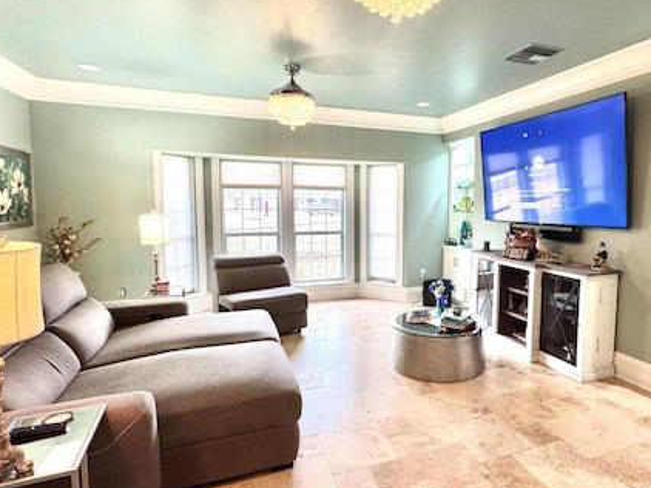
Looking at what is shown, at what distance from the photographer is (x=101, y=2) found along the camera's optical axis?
8.79ft

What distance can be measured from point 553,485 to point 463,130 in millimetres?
4417

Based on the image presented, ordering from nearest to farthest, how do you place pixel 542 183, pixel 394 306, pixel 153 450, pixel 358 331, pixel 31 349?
pixel 153 450 → pixel 31 349 → pixel 542 183 → pixel 358 331 → pixel 394 306

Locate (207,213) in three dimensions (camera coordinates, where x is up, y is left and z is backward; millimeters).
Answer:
(401, 1497, -5724)

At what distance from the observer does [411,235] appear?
19.3 ft

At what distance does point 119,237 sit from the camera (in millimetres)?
4997

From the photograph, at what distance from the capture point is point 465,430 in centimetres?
257

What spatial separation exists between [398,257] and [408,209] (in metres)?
0.71

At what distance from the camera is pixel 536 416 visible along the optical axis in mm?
2683

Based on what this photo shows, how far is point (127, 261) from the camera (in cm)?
505

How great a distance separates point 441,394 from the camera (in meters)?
3.06

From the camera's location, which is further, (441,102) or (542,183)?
(441,102)

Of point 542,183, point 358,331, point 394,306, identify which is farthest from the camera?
point 394,306

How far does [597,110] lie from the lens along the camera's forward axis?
3.12 metres

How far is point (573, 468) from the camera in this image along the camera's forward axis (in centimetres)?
212

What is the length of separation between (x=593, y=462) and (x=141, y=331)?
3.11 metres

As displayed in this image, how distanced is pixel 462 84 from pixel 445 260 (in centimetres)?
276

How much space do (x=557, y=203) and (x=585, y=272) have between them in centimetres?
82

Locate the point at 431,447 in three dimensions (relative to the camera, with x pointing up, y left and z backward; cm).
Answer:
(-121, -65, -242)

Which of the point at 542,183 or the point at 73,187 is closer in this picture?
the point at 542,183

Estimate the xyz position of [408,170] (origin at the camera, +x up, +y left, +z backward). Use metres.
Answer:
(1.05, -1.22, -5.80)

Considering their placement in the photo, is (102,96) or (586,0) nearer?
(586,0)

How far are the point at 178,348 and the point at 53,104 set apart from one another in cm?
329
